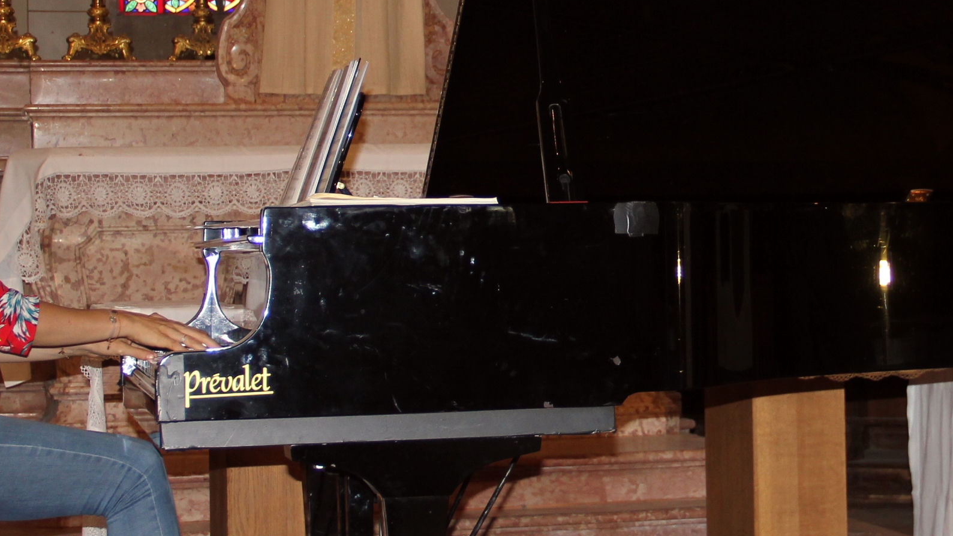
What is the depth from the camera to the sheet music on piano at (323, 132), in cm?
305.9
